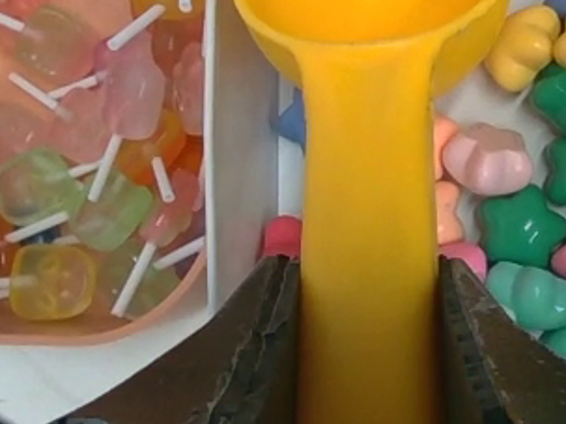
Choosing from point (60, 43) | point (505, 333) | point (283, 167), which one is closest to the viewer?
point (505, 333)

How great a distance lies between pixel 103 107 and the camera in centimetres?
23.7

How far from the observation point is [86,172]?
0.24 m

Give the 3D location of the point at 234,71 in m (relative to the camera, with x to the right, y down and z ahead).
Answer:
(-0.011, -0.033, 0.192)

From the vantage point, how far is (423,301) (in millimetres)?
124

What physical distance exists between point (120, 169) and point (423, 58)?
0.366ft

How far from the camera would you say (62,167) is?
23.9 centimetres

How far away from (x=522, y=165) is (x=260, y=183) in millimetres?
66

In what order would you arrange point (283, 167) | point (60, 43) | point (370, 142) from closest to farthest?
point (370, 142)
point (283, 167)
point (60, 43)

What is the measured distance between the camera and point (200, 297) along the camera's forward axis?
0.695 feet

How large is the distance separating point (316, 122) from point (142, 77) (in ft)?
0.30

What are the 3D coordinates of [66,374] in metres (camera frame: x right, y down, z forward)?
(-0.063, 0.048, 0.251)

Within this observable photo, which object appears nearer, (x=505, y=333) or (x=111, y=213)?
(x=505, y=333)

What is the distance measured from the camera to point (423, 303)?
12.4 cm

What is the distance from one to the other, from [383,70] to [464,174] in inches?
2.88

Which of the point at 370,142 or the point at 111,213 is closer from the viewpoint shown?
the point at 370,142

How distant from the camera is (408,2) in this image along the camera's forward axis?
0.18 meters

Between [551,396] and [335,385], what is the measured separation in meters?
0.04

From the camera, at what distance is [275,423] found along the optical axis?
10.2cm

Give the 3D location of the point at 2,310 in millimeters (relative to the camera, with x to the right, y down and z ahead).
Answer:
(-74, 26, 229)

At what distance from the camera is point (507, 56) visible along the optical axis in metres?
0.20

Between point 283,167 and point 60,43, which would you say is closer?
point 283,167

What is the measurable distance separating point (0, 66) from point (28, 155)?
0.03 meters
